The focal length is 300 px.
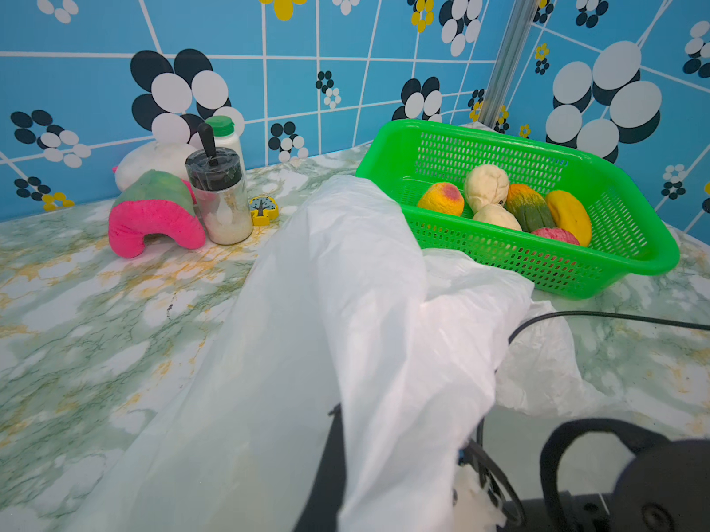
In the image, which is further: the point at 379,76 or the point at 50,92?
the point at 379,76

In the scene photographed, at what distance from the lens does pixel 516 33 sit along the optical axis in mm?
693

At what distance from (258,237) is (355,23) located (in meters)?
0.416

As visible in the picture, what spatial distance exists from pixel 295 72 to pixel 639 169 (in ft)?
2.307

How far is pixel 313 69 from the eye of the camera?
0.543 metres

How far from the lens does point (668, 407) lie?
12.71 inches

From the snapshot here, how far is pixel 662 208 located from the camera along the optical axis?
59.7cm

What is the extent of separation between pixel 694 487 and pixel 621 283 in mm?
450

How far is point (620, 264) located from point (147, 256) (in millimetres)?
560

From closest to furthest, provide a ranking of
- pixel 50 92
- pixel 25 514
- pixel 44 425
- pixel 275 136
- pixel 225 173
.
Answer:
pixel 25 514, pixel 44 425, pixel 225 173, pixel 50 92, pixel 275 136

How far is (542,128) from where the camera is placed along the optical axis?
736 millimetres

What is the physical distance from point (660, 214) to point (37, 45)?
1053mm

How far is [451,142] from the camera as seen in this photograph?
0.526 meters

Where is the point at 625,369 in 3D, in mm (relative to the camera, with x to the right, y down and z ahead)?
(301, 107, 348)

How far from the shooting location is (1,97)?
0.366 m

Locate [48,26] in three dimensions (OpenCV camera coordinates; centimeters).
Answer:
(-38.7, -28.1, 34.8)

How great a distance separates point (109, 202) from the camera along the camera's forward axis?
0.462 metres

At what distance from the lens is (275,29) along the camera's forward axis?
1.548 ft

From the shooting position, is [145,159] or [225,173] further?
[145,159]

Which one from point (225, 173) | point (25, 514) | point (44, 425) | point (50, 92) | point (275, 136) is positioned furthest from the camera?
point (275, 136)

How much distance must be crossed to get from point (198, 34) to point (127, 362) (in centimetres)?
43.8

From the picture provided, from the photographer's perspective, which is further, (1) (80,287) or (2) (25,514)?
(1) (80,287)

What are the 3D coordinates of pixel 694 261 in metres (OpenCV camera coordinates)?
(0.537, -0.007, 0.487)
